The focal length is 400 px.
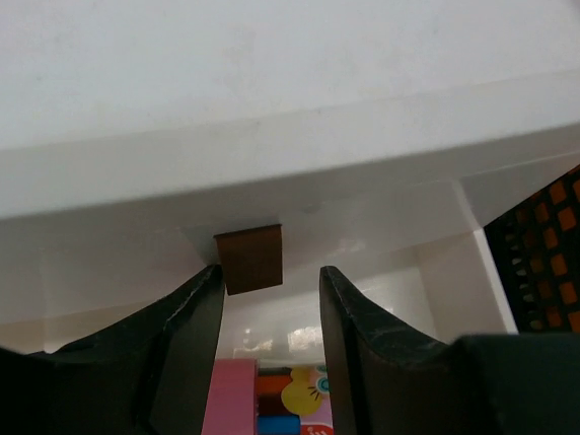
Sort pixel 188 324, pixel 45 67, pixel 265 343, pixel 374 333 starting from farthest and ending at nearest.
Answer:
pixel 265 343 > pixel 45 67 > pixel 188 324 > pixel 374 333

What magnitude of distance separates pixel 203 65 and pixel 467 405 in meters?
0.124

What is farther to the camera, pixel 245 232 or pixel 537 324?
pixel 537 324

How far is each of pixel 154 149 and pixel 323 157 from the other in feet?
0.138

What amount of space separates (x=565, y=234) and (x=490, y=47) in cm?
20.7

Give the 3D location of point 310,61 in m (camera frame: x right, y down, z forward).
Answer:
(0.007, -0.052, 0.135)

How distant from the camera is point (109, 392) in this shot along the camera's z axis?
0.212 feet

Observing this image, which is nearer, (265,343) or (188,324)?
(188,324)

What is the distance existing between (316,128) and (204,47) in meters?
0.056

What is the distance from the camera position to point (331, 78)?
0.134 m

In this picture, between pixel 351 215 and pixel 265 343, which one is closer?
pixel 351 215

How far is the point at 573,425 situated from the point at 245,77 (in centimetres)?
12.4

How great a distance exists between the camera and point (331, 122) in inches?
4.13

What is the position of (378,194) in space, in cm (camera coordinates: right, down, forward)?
(2.8, -0.7, 12.8)

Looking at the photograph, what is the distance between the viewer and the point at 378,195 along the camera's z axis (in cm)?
12.9

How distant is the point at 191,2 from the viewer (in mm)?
132

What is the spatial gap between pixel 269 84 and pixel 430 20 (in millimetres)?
61

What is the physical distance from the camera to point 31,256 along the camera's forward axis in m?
0.114

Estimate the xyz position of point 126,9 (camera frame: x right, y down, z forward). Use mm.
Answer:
(-55, -70, 134)

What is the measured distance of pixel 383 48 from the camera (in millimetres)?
137

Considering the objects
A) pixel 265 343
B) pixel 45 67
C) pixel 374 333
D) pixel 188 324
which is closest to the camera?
pixel 374 333

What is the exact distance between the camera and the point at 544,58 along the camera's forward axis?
0.429ft

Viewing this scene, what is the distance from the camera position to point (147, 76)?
0.425ft
